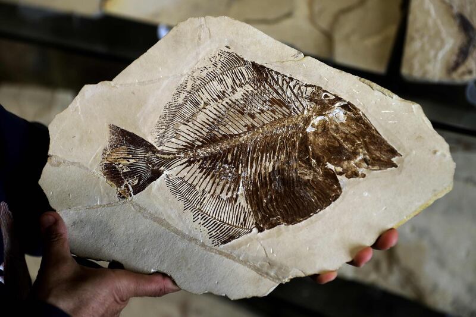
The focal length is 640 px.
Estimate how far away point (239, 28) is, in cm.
50.5
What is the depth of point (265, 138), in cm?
48.8
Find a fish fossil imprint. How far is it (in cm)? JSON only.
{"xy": [247, 148], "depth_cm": 48.8}
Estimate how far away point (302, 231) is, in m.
0.481
